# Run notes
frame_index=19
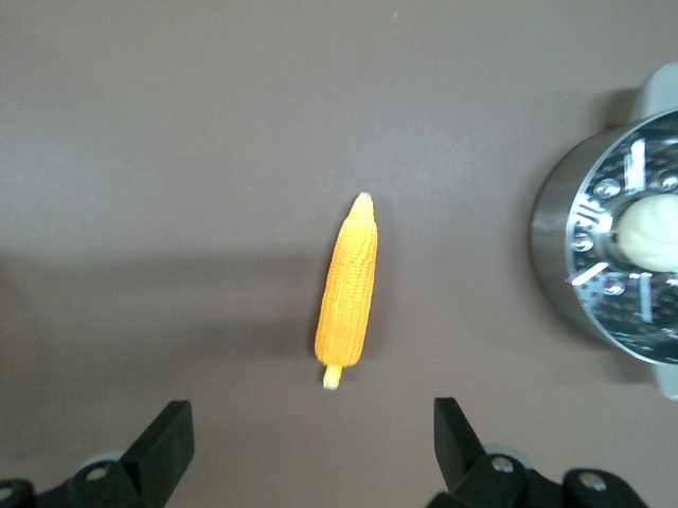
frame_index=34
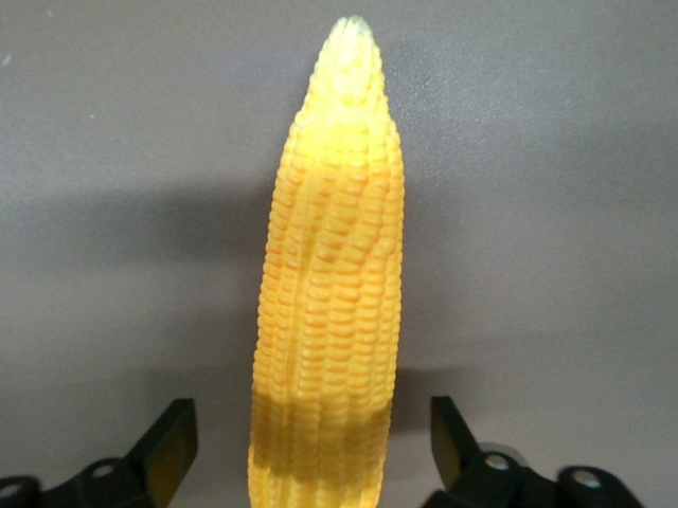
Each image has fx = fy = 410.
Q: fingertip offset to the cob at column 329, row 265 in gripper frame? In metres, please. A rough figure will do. right 0.01; up 0.06; back 0.03
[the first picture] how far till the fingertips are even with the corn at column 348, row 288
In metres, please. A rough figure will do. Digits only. 0.24
